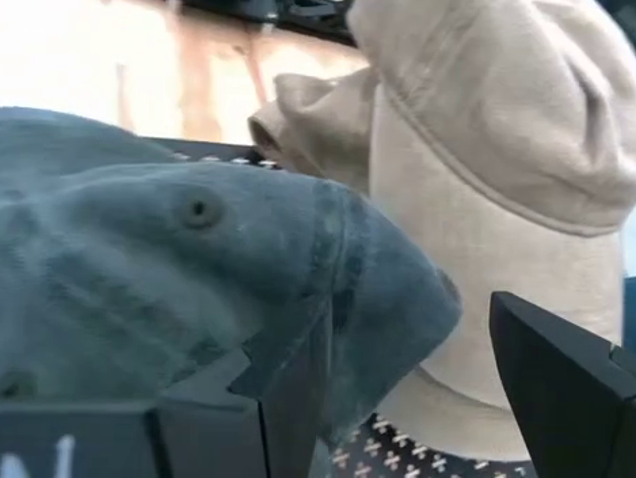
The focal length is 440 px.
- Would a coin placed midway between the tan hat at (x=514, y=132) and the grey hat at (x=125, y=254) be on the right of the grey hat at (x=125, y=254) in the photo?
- Yes.
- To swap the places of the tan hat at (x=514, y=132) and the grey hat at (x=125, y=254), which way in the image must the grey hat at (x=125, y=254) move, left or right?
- Right.
